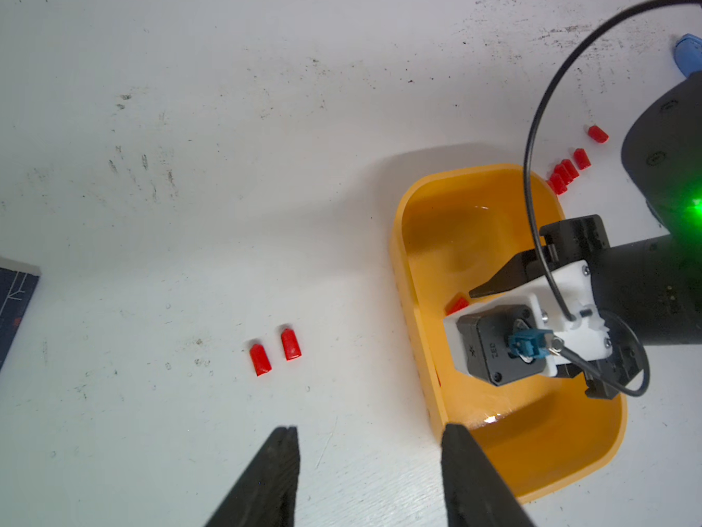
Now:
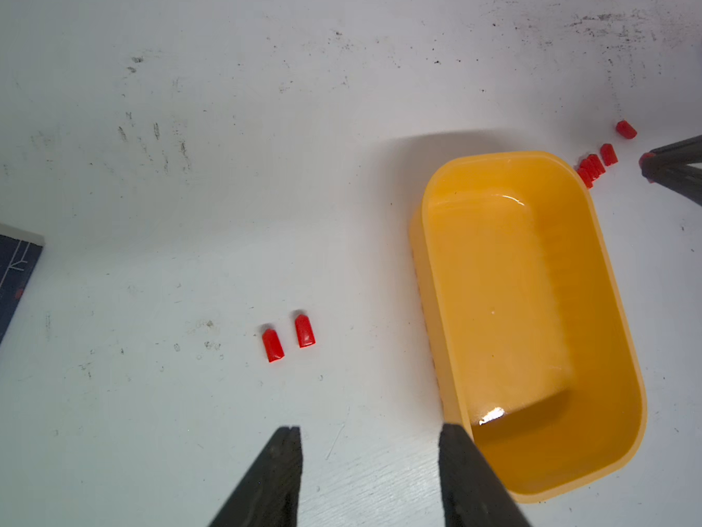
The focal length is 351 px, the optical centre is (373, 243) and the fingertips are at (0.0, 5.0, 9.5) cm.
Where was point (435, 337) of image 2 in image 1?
[417, 346]
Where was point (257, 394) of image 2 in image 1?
[246, 407]
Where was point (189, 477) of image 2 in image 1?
[182, 491]
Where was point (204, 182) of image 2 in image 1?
[191, 207]
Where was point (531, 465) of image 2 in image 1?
[520, 467]
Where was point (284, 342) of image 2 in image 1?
[271, 356]
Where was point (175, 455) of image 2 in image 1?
[168, 471]
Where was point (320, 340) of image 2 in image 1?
[306, 352]
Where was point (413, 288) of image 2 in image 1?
[395, 299]
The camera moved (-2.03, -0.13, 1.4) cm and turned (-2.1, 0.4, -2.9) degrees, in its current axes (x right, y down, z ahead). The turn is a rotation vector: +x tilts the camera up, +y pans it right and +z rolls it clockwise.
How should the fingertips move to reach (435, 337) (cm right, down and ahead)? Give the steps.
Same point in image 1: (417, 346)
Lens distortion: small
Without the rotation = (417, 346) rotated by (2.1, -0.4, 2.9) degrees = (409, 334)
Parallax in x = 409 - 435 = -26 px
Pixels from centre = 409 - 373 = 36 px
Depth = (focal length * move right - pixels from centre * move ahead) / parallax = (351 * (-2.03) - 36 * 1.4) / (-26) = (-712.53 - 50.4) / (-26) = -762.93 / (-26) = 29.3 cm
Right of the camera ≈ 5.2 cm
Down from the camera ≈ 7.3 cm
From the fingertips = (right, down, depth) - fingertips = (5.2, 7.3, 29.3) - (0.0, 5.0, 9.5) = (5.2, 2.3, 19.8) cm
Would the fingertips close on that exact spot? no
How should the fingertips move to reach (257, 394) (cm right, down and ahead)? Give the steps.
Same point in image 1: (246, 407)
Lens distortion: small
Without the rotation = (246, 407) rotated by (2.1, -0.4, 2.9) degrees = (238, 385)
Parallax in x = 238 - 257 = -19 px
Pixels from centre = 238 - 373 = -135 px
Depth = (focal length * move right - pixels from centre * move ahead) / parallax = (351 * (-2.03) - (-135) * 1.4) / (-19) = (-712.53 - (-189)) / (-19) = -523.53 / (-19) = 27.6 cm
Right of the camera ≈ -9.1 cm
Down from the camera ≈ 11.1 cm
From the fingertips = (right, down, depth) - fingertips = (-9.1, 11.1, 27.6) - (0.0, 5.0, 9.5) = (-9.1, 6.1, 18.1) cm
Would the fingertips close on that exact spot? no
